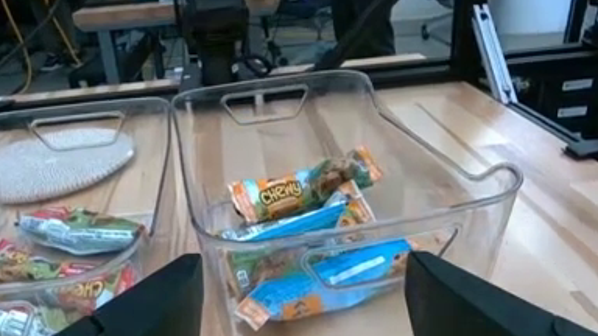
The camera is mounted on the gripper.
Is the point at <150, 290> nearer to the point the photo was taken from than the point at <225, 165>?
yes
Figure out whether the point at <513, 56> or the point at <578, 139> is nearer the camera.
the point at <578, 139>
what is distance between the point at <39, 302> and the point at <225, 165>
around 31.8 cm
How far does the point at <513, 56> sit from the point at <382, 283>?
around 65.8 cm
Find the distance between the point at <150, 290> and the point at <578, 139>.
around 58.4 cm
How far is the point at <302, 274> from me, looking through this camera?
around 25.4 cm
